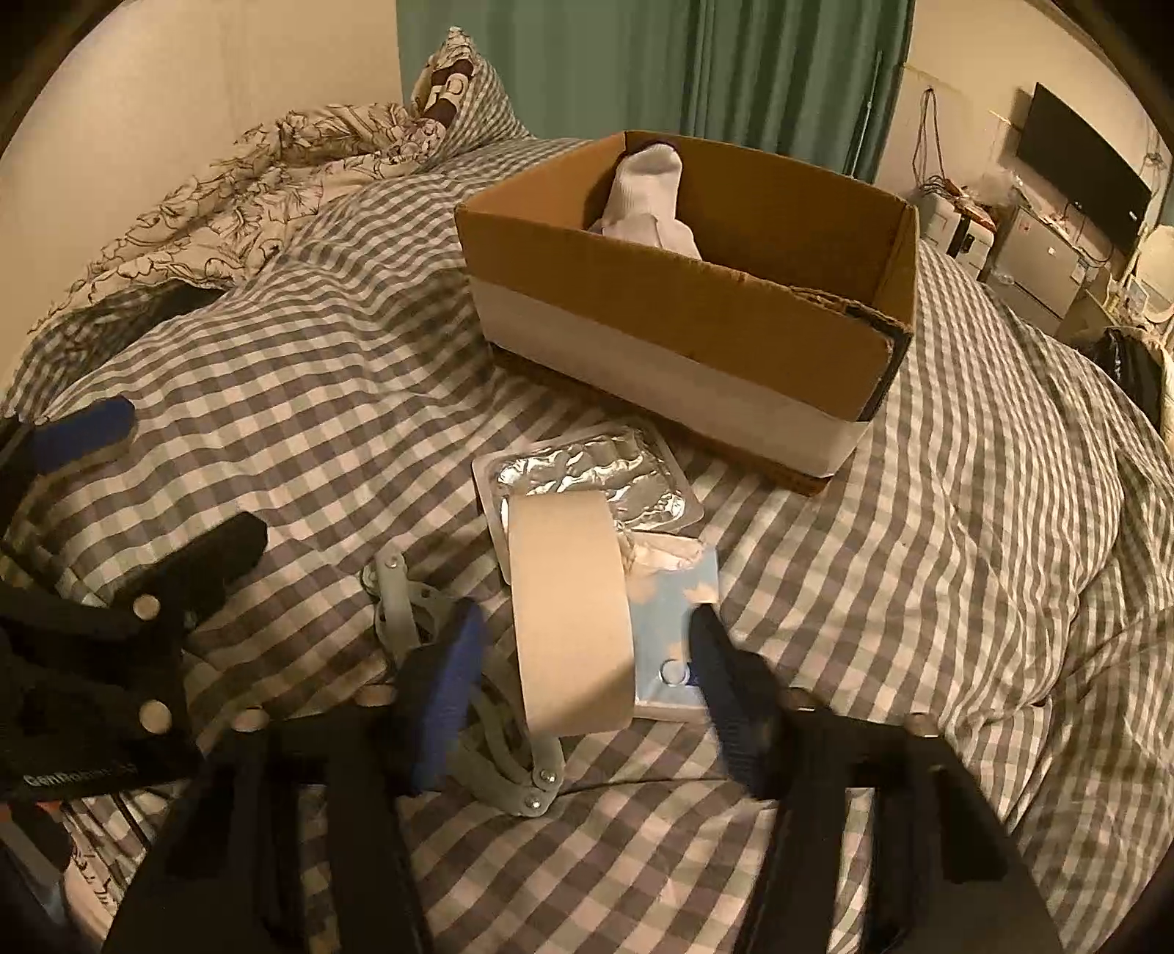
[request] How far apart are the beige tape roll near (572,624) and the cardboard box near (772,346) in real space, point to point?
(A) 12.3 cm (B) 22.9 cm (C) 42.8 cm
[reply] (A)
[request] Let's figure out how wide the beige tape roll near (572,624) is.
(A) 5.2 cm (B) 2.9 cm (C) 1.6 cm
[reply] (B)
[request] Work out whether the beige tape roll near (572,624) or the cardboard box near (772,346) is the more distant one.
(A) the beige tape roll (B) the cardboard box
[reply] (B)
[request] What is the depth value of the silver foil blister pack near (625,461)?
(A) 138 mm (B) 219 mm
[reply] (B)
